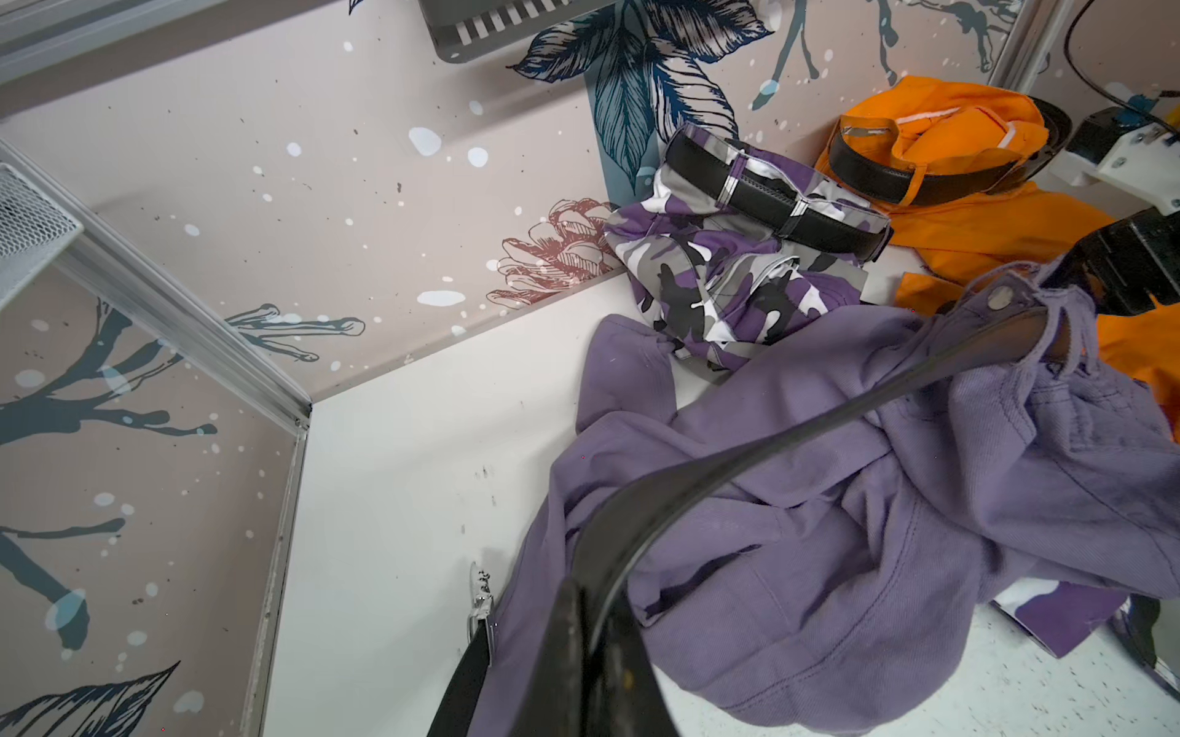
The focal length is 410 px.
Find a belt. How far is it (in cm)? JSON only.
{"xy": [764, 198], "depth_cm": 45.3}
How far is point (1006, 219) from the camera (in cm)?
47.6
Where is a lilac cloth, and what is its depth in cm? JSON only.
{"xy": [809, 592], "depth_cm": 32.9}
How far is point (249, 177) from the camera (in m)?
0.449
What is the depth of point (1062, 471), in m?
0.260
